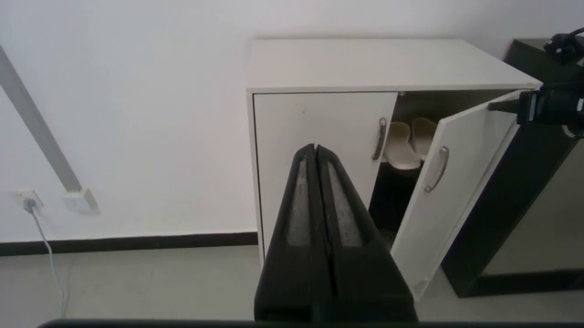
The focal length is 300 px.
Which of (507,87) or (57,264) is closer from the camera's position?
(507,87)

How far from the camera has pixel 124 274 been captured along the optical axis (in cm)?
100.2

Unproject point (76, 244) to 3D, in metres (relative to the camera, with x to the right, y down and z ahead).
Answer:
(-0.737, 0.263, 1.017)

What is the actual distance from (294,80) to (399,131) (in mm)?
335

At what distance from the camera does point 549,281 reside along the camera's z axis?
0.980 meters

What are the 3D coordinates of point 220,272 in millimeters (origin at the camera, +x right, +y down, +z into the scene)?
(-240, 358, 1016)

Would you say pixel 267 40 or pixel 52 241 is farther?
pixel 52 241

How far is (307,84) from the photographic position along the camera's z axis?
0.457 meters

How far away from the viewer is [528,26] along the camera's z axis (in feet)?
2.300

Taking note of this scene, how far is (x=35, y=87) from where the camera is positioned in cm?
68.8

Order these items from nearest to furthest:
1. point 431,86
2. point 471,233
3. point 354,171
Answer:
point 431,86 → point 354,171 → point 471,233

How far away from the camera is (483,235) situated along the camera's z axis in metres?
0.825

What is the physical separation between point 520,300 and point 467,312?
0.215 m

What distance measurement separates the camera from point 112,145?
2.619 feet

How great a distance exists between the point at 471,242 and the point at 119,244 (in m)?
1.145

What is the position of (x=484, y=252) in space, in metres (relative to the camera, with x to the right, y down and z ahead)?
(0.541, 0.237, 0.825)

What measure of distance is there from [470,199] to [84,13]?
2.987 ft

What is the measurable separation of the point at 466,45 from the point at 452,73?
0.226 m

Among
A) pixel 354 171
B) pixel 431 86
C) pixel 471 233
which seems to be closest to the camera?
pixel 431 86

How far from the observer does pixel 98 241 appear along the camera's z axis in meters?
1.015

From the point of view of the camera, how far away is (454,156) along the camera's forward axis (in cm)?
51.1

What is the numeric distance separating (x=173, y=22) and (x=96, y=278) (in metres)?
0.869

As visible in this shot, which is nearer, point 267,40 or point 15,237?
point 267,40
